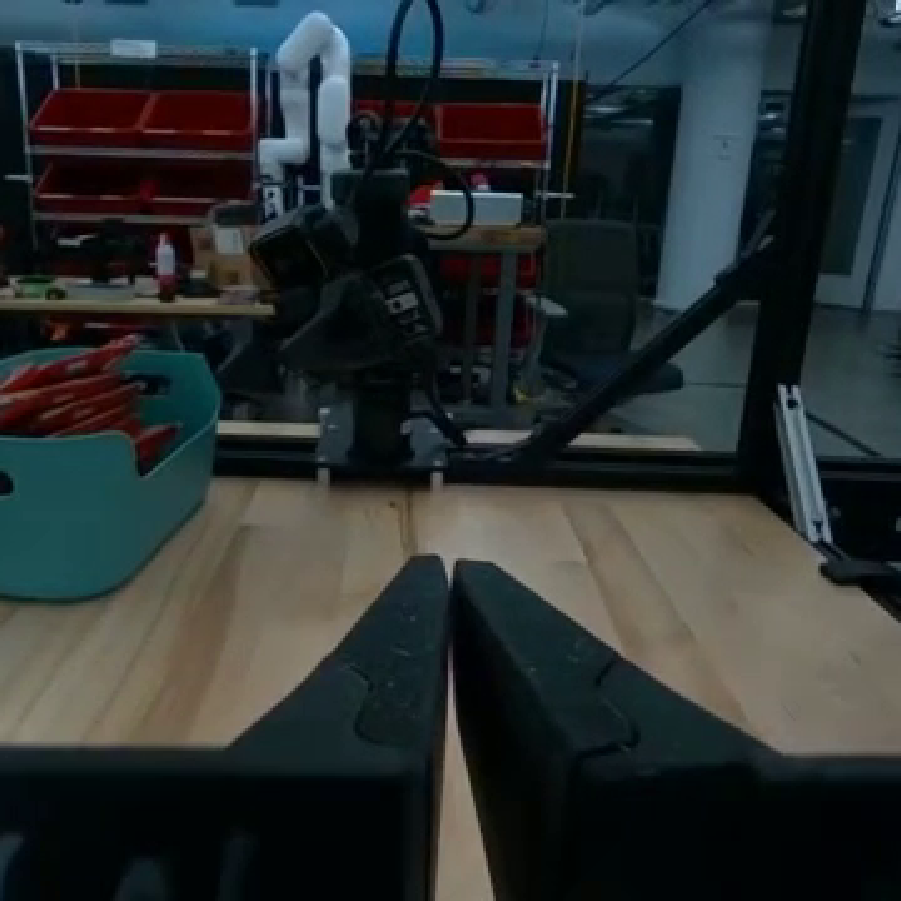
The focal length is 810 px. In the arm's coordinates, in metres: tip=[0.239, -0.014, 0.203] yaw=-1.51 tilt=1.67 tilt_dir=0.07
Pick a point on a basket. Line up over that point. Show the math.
Basket: pixel (43, 461)
Going straight down, the gripper lands: below the picture
Offset right in the picture ≈ -0.213 m
Offset up in the picture ≈ 0.369 m
Picture right, in the arm's axes = (cos(yaw), sin(yaw)) = (cos(-1.51), sin(-1.51)) = (0.061, -0.998)
Picture up, in the arm's axes = (-sin(yaw), cos(yaw)) = (0.998, 0.061)
Move = offset right × picture right + offset up × picture up = -0.213 × (0.061, -0.998) + 0.369 × (0.998, 0.061) = (0.355, 0.235) m
Target = tip + move = (0.239, -0.014) + (0.355, 0.235) = (0.594, 0.221) m
Distance to move = √(0.355² + 0.235²) = 0.426 m
Lined up before moving (within 0.02 m)? 0.426 ≥ 0.02, so no
